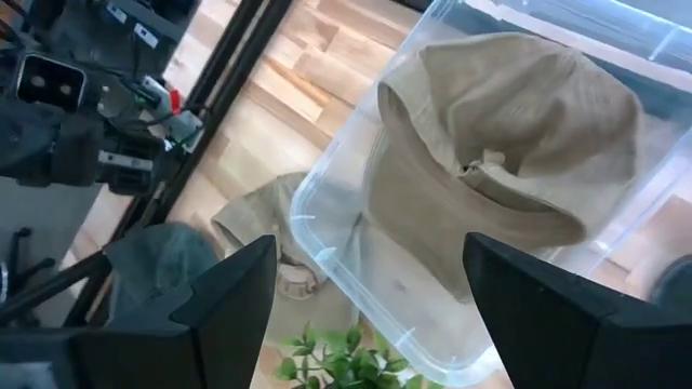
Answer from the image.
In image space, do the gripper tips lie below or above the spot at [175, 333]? above
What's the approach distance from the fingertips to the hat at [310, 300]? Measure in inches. 10.3 inches
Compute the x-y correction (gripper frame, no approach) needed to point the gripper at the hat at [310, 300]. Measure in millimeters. 54 millimeters to the left, then 218 millimeters down
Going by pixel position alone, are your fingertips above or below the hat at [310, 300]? above
